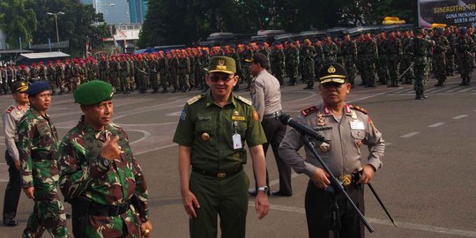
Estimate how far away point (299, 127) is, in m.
4.23
